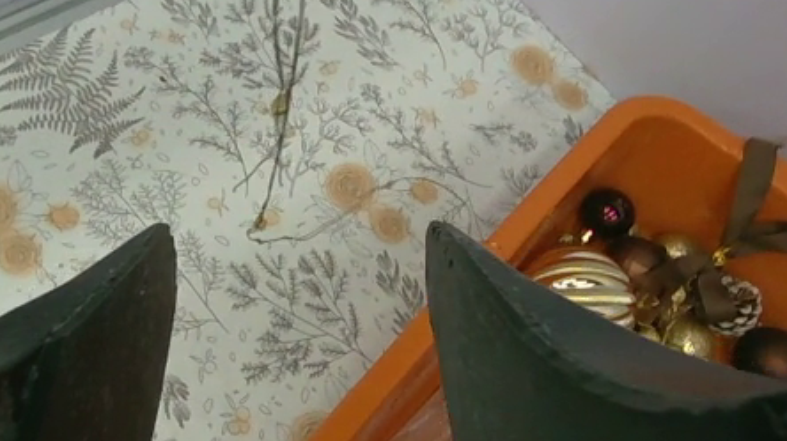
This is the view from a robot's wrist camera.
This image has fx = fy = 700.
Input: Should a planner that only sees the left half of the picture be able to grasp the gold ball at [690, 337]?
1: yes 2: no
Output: 2
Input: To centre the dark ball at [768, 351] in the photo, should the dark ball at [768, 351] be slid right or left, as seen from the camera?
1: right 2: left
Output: 2
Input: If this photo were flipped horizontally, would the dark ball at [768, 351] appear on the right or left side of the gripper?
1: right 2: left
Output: 2
